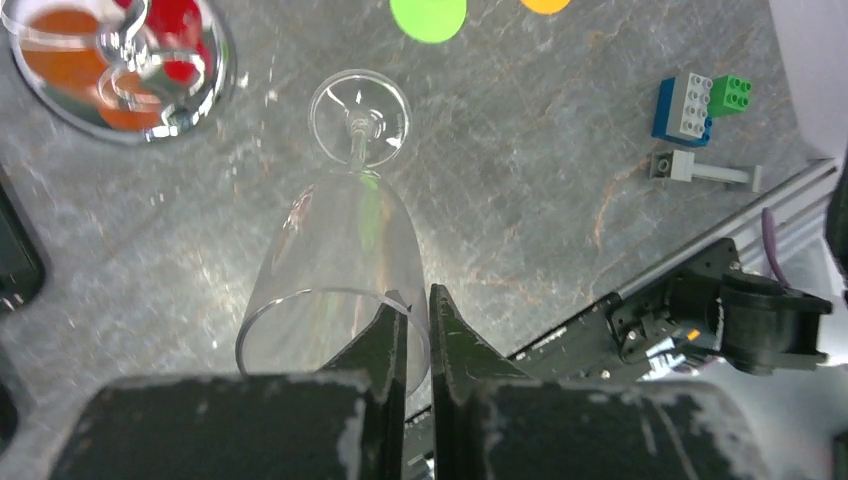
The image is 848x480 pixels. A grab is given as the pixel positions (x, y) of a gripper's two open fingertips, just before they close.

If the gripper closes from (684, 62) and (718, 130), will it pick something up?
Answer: Yes

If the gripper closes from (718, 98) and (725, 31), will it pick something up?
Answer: No

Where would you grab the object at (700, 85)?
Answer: [[690, 150], [705, 69]]

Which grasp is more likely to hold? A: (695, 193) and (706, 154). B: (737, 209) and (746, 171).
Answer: A

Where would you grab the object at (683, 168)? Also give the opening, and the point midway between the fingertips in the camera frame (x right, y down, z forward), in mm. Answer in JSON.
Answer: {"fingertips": [[696, 187], [700, 158]], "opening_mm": 35, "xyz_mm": [317, -81, 508]}

